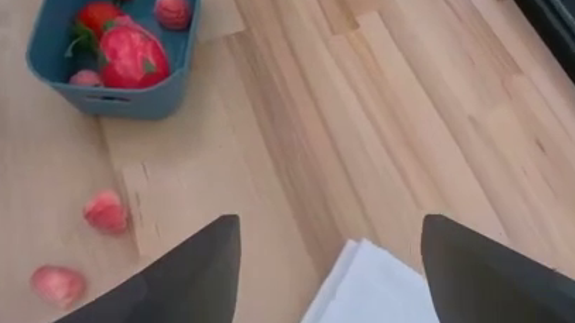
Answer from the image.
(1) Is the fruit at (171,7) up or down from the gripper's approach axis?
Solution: In the tool frame, the vertical direction toward the fruit at (171,7) is up.
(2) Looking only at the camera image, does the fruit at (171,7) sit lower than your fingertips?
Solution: No.
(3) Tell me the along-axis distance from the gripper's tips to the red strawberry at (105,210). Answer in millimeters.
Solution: 175 mm or so.
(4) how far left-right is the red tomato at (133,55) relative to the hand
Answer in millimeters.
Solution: I'd say 123 mm to the left.
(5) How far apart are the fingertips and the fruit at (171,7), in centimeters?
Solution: It's 31.8 cm.
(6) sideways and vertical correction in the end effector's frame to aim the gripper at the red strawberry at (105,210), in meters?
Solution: Go 0.137 m to the left and 0.088 m down.
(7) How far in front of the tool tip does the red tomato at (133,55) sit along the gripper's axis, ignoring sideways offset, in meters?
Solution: Around 0.227 m forward.
